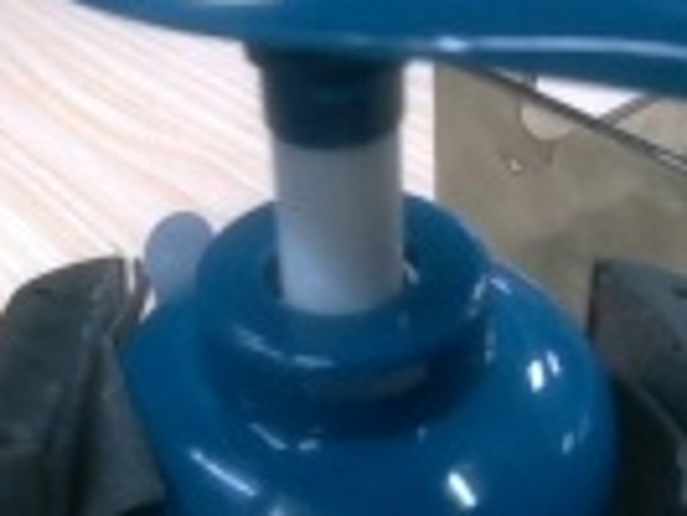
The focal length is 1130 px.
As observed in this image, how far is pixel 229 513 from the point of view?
0.231 ft

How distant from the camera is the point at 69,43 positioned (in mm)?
421

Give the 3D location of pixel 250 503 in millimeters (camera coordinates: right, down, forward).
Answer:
(-6, 15, 70)

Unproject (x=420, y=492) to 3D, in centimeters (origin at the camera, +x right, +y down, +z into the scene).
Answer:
(0.5, 1.5, 7.0)

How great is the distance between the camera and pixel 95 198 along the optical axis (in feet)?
1.102

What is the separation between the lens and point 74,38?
426 mm

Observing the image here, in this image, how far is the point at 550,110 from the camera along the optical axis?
214 millimetres

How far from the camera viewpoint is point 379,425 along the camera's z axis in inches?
2.78

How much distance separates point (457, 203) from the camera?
253 millimetres

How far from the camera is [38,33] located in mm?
431

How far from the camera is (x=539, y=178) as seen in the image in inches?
8.87
